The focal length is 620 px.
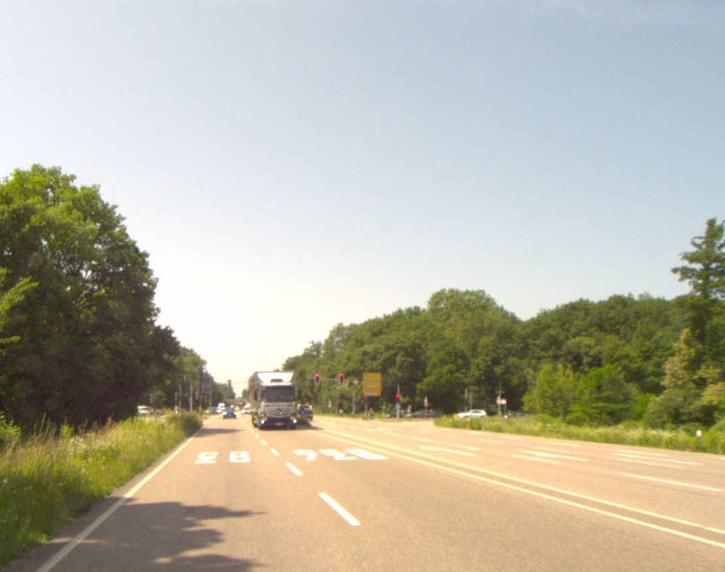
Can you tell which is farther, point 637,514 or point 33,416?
point 33,416

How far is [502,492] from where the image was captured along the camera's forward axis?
11873 millimetres

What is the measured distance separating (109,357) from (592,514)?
26761 mm

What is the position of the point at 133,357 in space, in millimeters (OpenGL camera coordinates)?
(-13328, -3851, -34038)

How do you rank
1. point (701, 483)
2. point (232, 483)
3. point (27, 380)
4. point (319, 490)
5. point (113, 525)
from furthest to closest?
point (27, 380) > point (701, 483) > point (232, 483) > point (319, 490) > point (113, 525)

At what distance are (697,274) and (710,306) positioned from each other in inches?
193

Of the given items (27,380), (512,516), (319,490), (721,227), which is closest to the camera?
(512,516)

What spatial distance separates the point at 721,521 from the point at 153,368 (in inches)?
1390

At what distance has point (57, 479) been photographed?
8.82 metres

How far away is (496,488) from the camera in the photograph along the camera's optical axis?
12.5 meters

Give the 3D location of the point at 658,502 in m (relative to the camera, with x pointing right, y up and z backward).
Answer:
(4.98, -3.84, -11.75)

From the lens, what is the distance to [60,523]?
7559 mm

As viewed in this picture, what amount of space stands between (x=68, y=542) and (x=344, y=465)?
34.6 ft

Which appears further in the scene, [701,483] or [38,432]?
[38,432]

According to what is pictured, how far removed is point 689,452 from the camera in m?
30.7

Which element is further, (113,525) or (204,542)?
(113,525)

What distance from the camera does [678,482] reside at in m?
16.0

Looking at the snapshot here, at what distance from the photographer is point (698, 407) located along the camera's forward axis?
66116mm

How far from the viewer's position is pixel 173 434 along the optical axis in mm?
25670

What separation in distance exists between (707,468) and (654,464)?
1377mm

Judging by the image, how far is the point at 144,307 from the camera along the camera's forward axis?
3521 cm

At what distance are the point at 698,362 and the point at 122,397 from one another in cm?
5986

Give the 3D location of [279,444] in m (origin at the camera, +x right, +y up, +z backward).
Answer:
(-3.58, -6.53, -25.32)
